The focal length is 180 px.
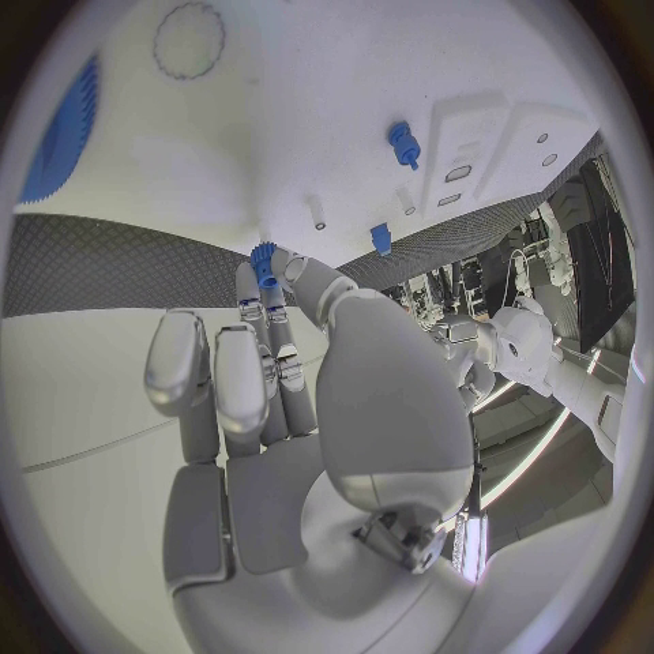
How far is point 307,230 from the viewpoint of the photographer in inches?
6.37

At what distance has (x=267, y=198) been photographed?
108 mm

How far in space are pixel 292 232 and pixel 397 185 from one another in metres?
0.10

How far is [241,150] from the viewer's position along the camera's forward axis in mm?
70

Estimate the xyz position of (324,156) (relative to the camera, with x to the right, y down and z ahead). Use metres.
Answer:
(0.003, -0.079, 0.089)

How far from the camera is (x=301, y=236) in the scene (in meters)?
0.17

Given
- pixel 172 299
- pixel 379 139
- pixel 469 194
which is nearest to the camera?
pixel 379 139

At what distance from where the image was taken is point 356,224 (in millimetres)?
173

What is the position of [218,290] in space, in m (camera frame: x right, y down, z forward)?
(-0.139, -0.041, 0.229)

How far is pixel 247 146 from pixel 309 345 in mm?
1208

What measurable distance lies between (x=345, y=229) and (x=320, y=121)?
0.11m

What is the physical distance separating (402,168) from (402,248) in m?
0.19

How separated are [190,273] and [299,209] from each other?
13.0 centimetres

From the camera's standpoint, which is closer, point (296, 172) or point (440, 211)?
point (296, 172)

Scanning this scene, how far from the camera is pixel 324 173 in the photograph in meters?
0.10

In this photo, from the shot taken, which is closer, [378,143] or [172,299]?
[378,143]

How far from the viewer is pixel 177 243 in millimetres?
119

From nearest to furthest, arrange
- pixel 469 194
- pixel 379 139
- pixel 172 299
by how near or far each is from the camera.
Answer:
pixel 379 139
pixel 469 194
pixel 172 299

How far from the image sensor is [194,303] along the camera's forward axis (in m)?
0.23

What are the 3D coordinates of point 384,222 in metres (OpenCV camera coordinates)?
(0.070, -0.091, 0.182)

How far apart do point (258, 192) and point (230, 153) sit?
0.03 meters

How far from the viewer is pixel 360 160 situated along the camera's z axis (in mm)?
97

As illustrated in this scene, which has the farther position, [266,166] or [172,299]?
[172,299]
